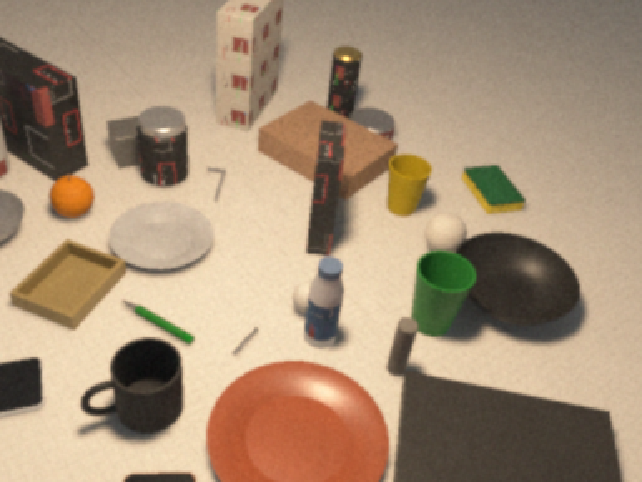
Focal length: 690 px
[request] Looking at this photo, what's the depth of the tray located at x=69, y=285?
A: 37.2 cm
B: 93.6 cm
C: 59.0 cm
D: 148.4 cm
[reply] B
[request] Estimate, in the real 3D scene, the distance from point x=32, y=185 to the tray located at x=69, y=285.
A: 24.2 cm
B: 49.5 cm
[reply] A
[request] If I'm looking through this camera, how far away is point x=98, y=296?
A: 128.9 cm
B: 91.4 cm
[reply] B
